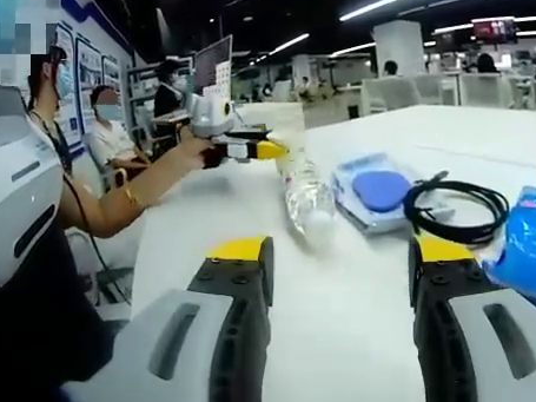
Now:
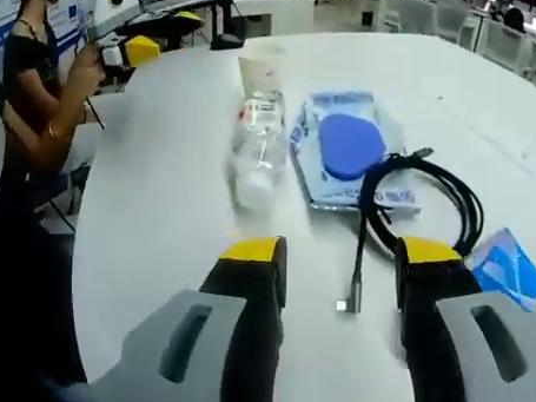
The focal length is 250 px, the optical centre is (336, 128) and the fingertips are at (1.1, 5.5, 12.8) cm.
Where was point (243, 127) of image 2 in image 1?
[292, 186]
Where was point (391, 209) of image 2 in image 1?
[433, 211]
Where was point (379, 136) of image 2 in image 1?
[402, 176]
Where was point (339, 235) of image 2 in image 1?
[396, 246]
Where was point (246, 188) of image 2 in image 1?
[309, 223]
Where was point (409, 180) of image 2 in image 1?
[438, 197]
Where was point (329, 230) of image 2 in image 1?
[387, 246]
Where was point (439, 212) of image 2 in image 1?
[471, 209]
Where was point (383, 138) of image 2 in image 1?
[405, 177]
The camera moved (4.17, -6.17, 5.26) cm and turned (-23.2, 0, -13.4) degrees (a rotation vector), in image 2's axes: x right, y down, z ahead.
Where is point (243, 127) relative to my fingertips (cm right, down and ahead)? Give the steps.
In image 1: (292, 186)
Lens distortion: small
Without the rotation = (292, 186) rotated by (23.2, 0, 13.4) degrees = (292, 72)
Parallax in y = 72 − 127 = -55 px
Pixels from centre = 72 − 128 = -56 px
Depth = (focal length × move down − pixels from centre × move ahead) / parallax = (250 × (-6.17) − (-56) × 5.26) / (-55) = (-1542.5 − (-294.56)) / (-55) = -1247.94 / (-55) = 22.7 cm
Right of the camera ≈ -8.9 cm
Down from the camera ≈ -0.1 cm
Offset = (right, down, depth) − fingertips = (-8.9, -0.1, 22.7) − (1.1, 5.5, 12.8) = (-10.0, -5.6, 9.9) cm
Between the fingers? no
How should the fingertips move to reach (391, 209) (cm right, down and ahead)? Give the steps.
In image 1: (433, 211)
Lens distortion: too large to triangulate
Depth by eye ≈ 21.4 cm
Right of the camera ≈ 5.0 cm
Down from the camera ≈ 7.3 cm
Offset = (right, down, depth) − fingertips = (5.0, 7.3, 21.4) − (1.1, 5.5, 12.8) = (3.9, 1.8, 8.6) cm
Between the fingers? no
